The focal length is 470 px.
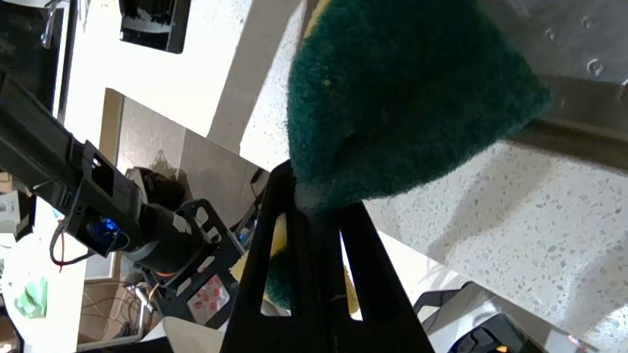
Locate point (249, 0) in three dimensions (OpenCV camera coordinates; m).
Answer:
(-0.083, -0.225, 0.595)

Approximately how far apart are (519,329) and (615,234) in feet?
2.418

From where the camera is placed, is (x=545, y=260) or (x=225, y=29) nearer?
(x=545, y=260)

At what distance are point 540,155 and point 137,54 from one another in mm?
790

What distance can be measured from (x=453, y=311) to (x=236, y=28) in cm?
79.3

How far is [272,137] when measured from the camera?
21.14 inches

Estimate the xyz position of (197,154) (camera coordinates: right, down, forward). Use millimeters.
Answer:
(-637, -118, 2467)

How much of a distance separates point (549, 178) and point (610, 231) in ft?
0.150

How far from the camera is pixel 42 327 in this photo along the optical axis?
1.395 metres

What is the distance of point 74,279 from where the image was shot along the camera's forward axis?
1.273 m

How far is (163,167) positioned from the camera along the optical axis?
8.983 feet

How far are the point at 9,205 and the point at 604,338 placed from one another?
2.310 metres

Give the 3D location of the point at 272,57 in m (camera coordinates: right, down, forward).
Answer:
(-0.050, -0.139, 0.548)

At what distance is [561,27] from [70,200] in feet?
1.823

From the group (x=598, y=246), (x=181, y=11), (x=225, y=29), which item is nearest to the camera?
(x=598, y=246)

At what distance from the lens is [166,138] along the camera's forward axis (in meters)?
2.761

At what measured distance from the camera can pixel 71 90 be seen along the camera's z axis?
125.3cm

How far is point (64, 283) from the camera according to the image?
1.324m

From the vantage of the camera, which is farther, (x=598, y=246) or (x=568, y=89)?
(x=568, y=89)

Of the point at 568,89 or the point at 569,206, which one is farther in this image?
the point at 568,89

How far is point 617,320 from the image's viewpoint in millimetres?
275

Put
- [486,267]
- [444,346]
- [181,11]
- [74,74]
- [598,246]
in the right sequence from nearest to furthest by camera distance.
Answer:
[598,246]
[486,267]
[181,11]
[444,346]
[74,74]

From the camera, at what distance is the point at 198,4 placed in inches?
27.64
